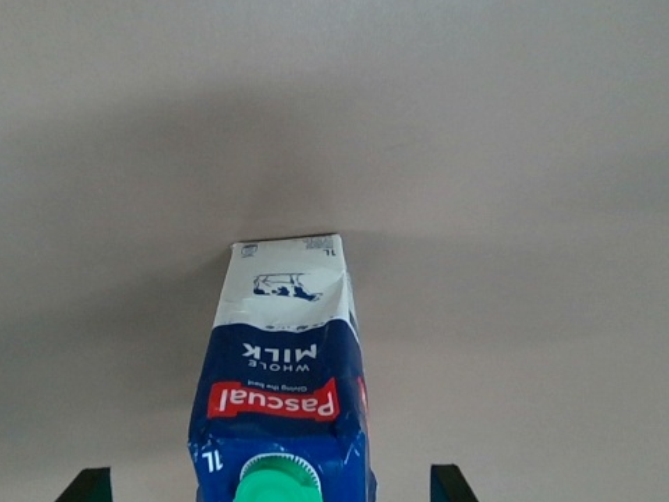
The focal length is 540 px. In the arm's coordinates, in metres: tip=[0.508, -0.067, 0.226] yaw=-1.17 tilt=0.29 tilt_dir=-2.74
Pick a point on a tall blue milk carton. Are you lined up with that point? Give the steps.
Tall blue milk carton: pixel (278, 423)
Where the gripper would land: (284, 255)
Gap right in the picture ≈ -0.001 m
Gap up in the picture ≈ -0.019 m
Picture right, in the arm's axes = (cos(yaw), sin(yaw)) = (cos(-1.17), sin(-1.17)) = (0.390, -0.921)
Picture up, in the arm's axes = (-sin(yaw), cos(yaw)) = (0.921, 0.390)
Move = gap right × picture right + gap up × picture up = -0.001 × (0.390, -0.921) + (-0.019) × (0.921, 0.390) = (-0.018, -0.006) m
Goal = tip + move = (0.508, -0.067) + (-0.018, -0.006) = (0.490, -0.073) m
Length of the move = √((-0.018)² + (-0.006)²) = 0.019 m
Lined up (within 0.02 m)? 0.019 < 0.02, so yes
